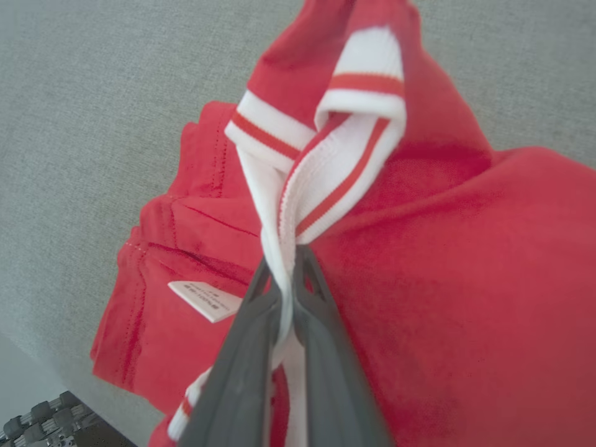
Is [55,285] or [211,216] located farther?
[55,285]

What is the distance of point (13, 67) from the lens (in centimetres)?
26.7

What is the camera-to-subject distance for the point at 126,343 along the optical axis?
0.15m

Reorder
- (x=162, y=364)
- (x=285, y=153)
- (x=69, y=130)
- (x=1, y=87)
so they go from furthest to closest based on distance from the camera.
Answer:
(x=1, y=87), (x=69, y=130), (x=162, y=364), (x=285, y=153)

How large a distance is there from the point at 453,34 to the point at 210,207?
156 millimetres

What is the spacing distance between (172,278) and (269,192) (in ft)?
0.28

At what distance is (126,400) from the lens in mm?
166

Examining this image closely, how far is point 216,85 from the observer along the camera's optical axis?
0.639ft

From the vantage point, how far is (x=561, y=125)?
0.14m

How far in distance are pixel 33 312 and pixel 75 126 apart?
13.4cm

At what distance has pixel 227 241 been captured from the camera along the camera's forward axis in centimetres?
14.6

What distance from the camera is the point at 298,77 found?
9.5cm

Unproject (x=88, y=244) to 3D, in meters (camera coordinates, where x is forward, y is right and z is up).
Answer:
(0.196, -0.136, -0.013)

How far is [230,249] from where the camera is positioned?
0.14 metres

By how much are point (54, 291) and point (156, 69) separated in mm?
165

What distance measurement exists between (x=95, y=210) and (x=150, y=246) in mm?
67

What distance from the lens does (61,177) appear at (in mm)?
216

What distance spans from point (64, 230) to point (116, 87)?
10.5cm

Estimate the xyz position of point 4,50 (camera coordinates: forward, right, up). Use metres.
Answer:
(0.281, -0.271, 0.160)

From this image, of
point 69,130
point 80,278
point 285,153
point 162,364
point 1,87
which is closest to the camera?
point 285,153

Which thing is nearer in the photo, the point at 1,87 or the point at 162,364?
the point at 162,364

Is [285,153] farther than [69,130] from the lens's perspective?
No

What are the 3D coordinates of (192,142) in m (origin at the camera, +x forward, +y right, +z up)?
(0.171, -0.058, 0.044)
